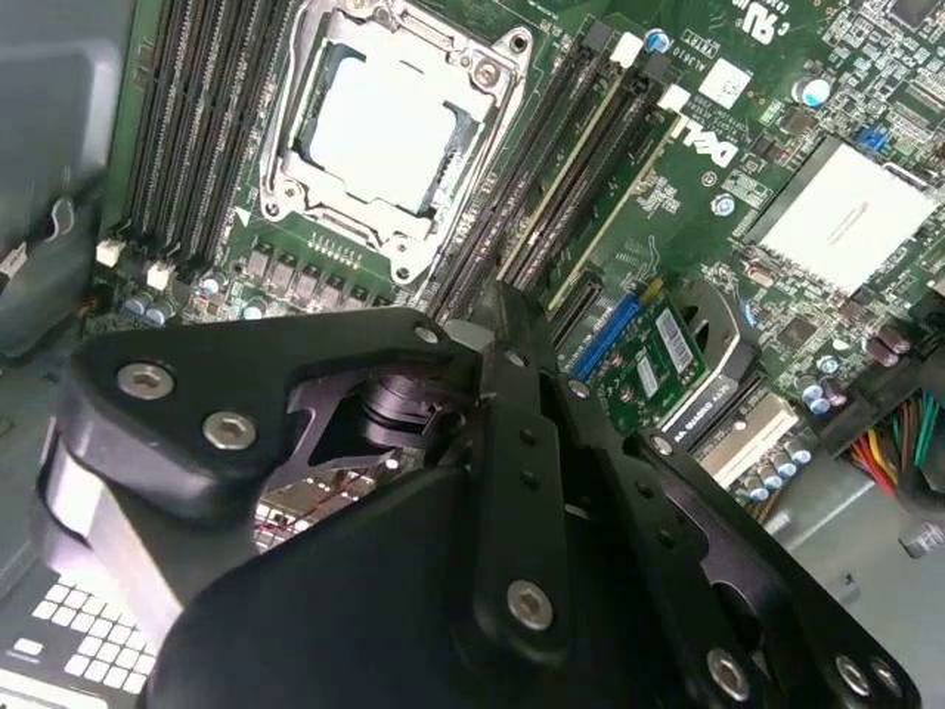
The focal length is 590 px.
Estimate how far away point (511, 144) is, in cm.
20.6
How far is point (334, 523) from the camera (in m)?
0.071
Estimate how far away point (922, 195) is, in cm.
20.0
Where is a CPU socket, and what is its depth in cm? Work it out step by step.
Pixel: (394, 107)
Edges: (274, 109), (489, 163)
Size in the image = sqrt((489 - 274)^2 + (163 - 109)^2) = 222 px
Physical size: about 7.8 cm
Distance = focal length * physical size / size in the image = 590 * 7.8 / 222 = 20.7 cm
